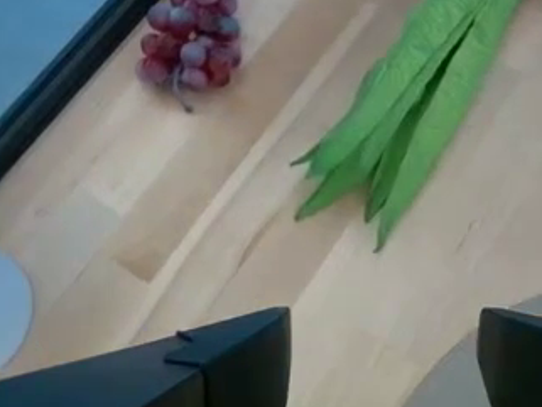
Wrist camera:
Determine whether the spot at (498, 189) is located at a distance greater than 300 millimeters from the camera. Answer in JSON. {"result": true}
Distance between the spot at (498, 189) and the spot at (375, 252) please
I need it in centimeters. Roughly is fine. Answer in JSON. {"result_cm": 10}
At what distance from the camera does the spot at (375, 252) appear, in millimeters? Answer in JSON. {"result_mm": 374}
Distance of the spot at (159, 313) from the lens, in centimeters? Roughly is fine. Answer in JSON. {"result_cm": 38}
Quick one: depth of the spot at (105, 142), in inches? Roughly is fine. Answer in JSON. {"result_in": 17}
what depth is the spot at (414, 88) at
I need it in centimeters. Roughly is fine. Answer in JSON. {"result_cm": 37}
